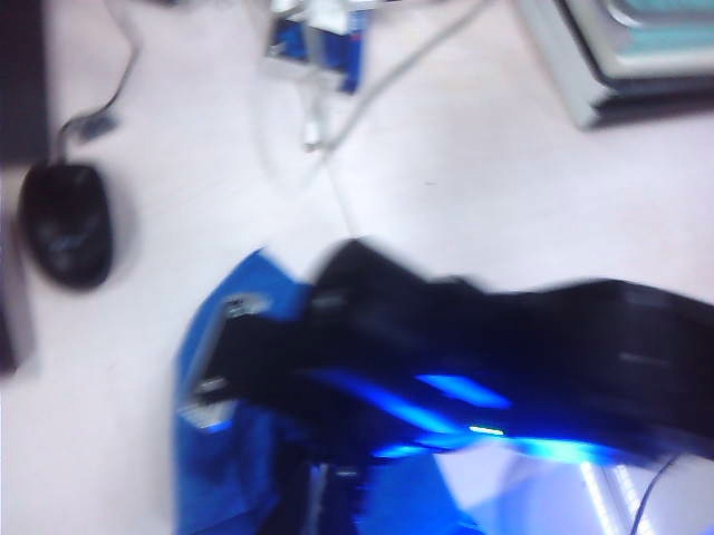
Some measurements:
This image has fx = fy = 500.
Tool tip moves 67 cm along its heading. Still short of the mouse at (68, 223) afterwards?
No.
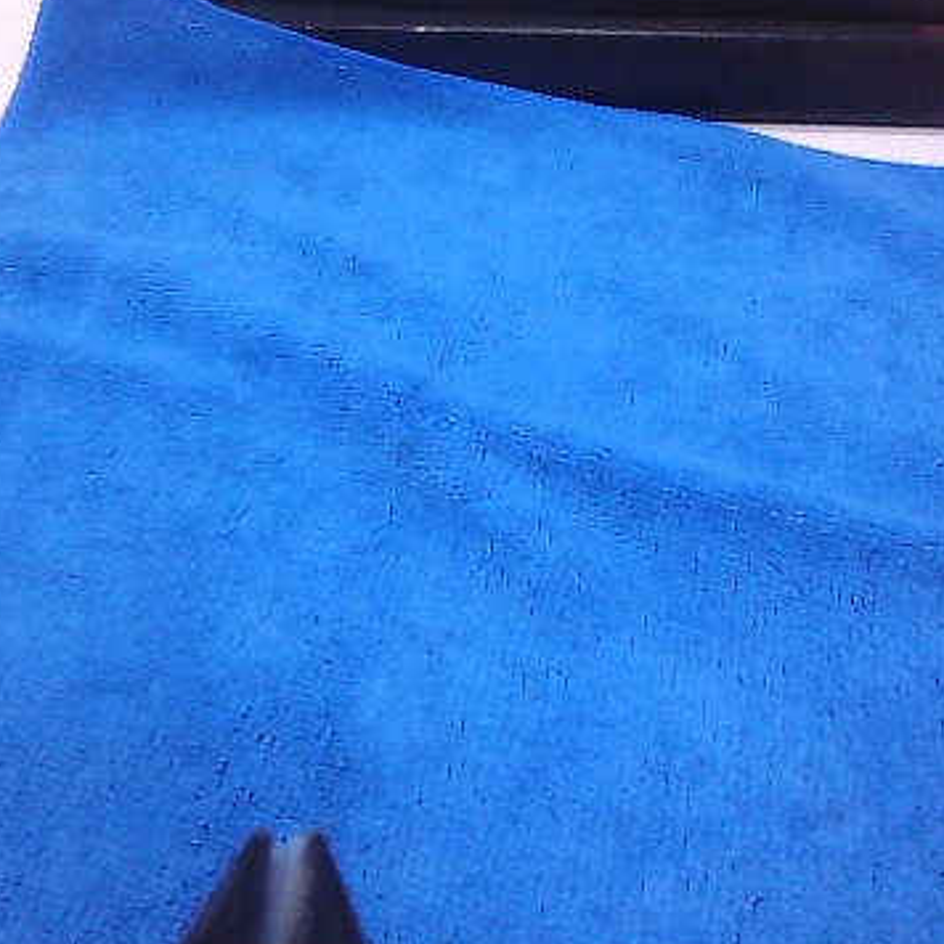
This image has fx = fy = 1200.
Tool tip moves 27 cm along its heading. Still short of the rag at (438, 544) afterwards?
No.
